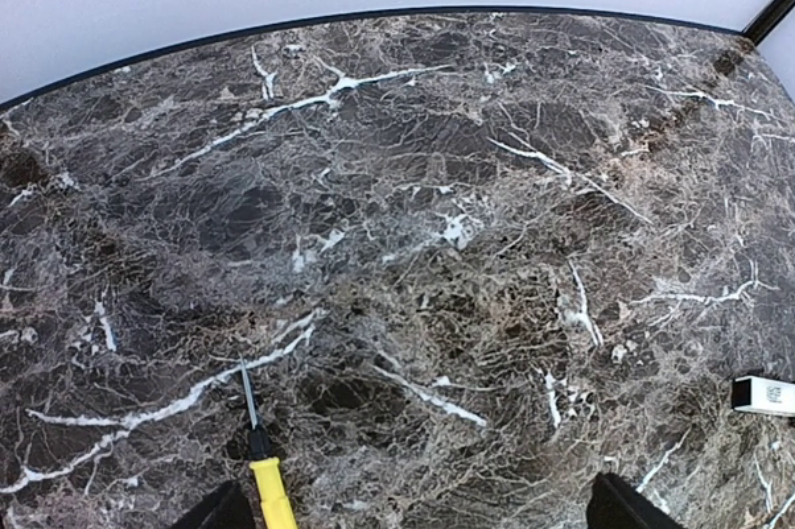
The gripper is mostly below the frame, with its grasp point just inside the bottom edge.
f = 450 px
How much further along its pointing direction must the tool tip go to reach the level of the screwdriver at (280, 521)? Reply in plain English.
Projected onto the approach axis, the distance from the fingertips to the screwdriver at (280, 521) comes to 89 mm.

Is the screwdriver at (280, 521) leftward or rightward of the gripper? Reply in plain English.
With the gripper as reference, the screwdriver at (280, 521) sits to the left.

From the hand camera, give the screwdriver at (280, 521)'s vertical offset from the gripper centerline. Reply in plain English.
From the hand camera's perspective, the screwdriver at (280, 521) is offset from the gripper centerline by 146 mm down.

